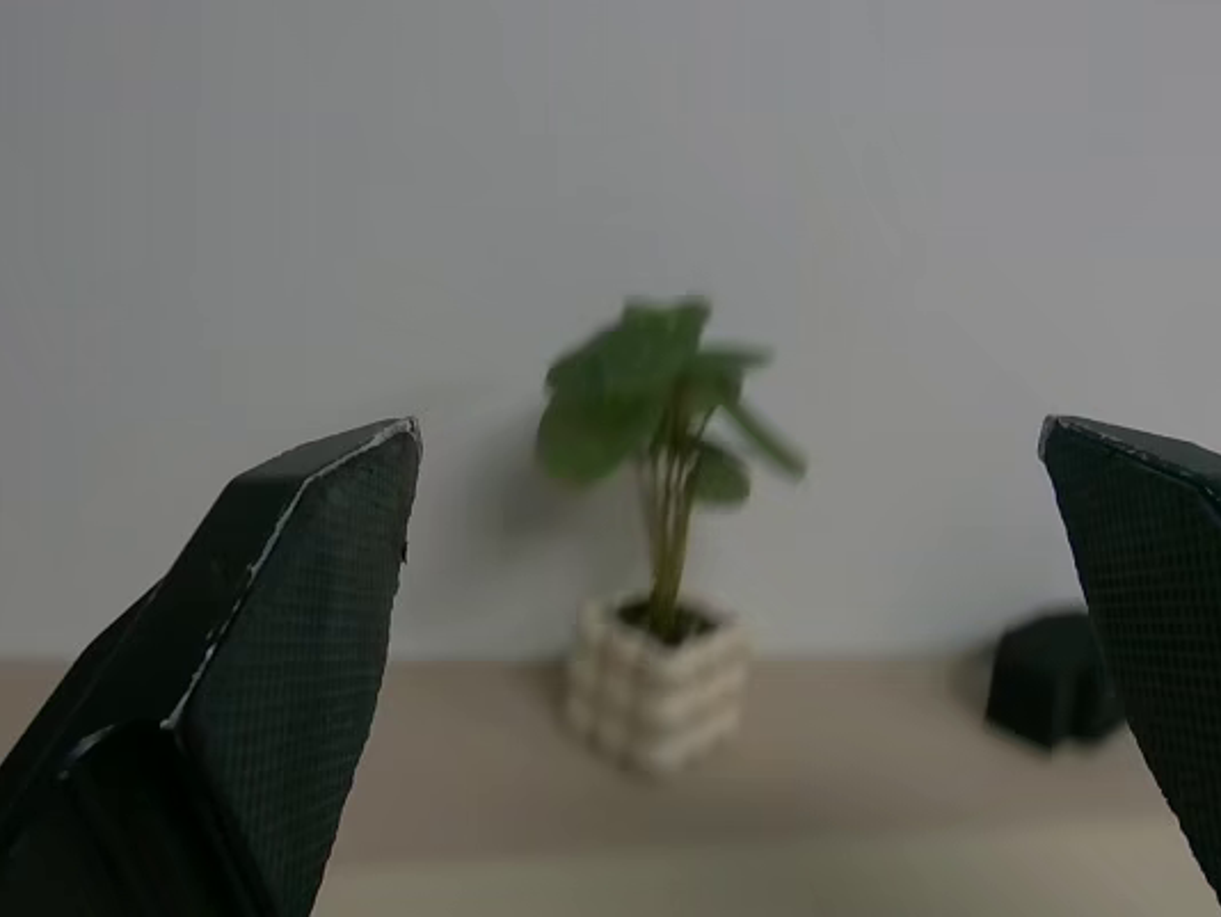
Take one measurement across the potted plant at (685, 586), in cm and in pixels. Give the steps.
Physical span ≈ 28.8 cm
Endpoints: (653, 302), (704, 750)
Span in the image = √((704 - 653)² + (750 - 302)²) = 451 px
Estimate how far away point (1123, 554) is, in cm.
8.6
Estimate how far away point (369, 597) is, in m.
0.085
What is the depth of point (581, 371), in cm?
51.6
